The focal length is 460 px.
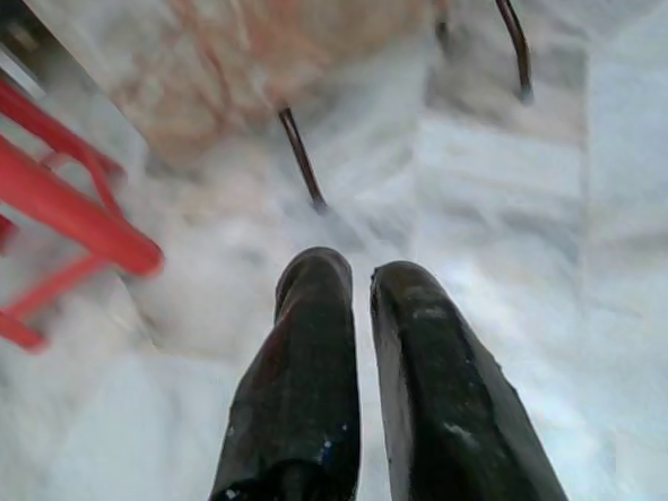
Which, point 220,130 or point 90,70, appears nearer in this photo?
point 90,70

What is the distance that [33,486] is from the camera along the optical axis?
79.5 cm

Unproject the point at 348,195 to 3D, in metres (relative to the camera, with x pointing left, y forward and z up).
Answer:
(-0.027, 0.892, 0.108)

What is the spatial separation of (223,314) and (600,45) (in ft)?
2.980

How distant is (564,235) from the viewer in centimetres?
79.1

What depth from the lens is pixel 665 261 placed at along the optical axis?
74.3cm

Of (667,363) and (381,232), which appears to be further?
(381,232)

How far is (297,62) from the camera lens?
0.668m

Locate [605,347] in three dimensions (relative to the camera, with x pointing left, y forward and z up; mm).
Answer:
(-406, 689, -146)

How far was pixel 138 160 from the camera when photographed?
41.48 inches

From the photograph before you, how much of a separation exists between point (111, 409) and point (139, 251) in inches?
11.52

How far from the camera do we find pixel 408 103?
953 millimetres

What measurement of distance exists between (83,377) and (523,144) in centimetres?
94.4

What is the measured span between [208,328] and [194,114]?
1.273ft

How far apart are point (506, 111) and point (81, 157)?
86.4cm

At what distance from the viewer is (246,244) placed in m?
0.892

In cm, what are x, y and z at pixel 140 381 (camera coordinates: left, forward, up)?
(35.5, 82.6, -24.0)

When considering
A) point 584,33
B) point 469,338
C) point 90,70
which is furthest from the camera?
point 584,33

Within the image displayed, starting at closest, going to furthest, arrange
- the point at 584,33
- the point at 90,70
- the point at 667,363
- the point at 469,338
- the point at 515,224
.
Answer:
the point at 469,338 < the point at 90,70 < the point at 667,363 < the point at 515,224 < the point at 584,33

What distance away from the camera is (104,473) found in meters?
0.779

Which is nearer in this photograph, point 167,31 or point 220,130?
point 167,31

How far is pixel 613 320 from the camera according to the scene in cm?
70.6

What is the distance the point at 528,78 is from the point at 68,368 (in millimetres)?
1037
